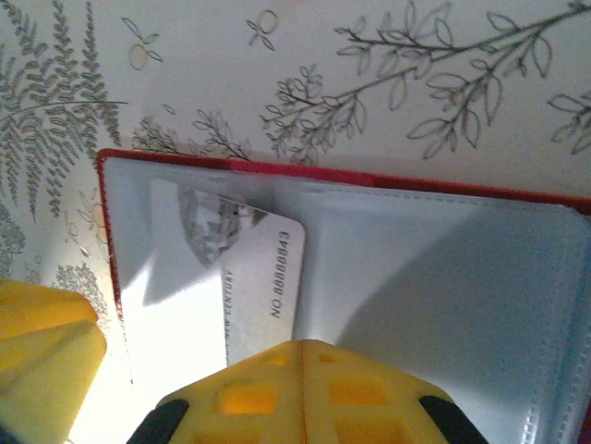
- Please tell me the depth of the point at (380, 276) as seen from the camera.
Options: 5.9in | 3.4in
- 3.4in
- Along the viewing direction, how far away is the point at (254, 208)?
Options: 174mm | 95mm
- 95mm
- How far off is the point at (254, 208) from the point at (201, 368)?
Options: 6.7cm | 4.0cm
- 6.7cm
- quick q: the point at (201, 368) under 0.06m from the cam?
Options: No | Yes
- No
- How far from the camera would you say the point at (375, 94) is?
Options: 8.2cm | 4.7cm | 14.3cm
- 8.2cm
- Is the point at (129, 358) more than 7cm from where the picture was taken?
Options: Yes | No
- Yes
